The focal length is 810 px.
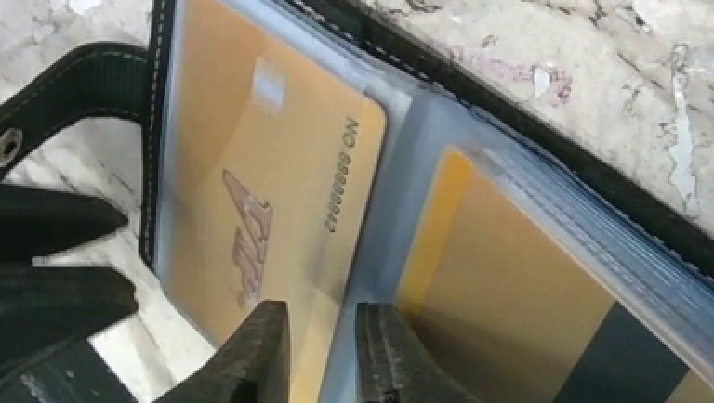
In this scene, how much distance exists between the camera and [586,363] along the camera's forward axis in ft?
0.38

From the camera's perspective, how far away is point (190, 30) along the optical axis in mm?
162

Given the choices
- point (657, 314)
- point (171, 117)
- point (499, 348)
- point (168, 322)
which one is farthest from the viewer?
point (168, 322)

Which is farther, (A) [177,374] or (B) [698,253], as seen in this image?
(A) [177,374]

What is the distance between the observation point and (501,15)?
0.12m

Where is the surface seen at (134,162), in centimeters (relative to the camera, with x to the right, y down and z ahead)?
(-5.9, -1.0, 21.6)

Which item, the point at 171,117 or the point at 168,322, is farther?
the point at 168,322

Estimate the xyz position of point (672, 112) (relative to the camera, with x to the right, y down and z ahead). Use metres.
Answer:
(0.042, -0.012, 0.107)

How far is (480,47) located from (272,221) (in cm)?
5.9

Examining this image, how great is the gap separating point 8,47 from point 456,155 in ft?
0.58

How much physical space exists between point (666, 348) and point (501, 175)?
0.03 m

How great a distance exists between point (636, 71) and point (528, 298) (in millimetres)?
37

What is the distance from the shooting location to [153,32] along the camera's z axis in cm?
17.3

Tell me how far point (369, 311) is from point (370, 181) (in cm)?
2.2

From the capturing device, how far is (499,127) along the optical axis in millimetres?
123

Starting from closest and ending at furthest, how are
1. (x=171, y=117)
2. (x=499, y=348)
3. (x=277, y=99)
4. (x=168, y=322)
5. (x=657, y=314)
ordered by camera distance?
(x=657, y=314), (x=499, y=348), (x=277, y=99), (x=171, y=117), (x=168, y=322)

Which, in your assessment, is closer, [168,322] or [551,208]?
[551,208]

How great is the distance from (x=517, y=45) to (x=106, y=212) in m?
0.10

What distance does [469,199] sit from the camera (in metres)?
0.12

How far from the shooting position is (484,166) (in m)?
0.12

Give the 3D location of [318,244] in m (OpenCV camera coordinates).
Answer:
(-0.007, 0.008, 0.155)

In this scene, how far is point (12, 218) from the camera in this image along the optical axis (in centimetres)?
16.2

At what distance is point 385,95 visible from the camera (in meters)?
0.13
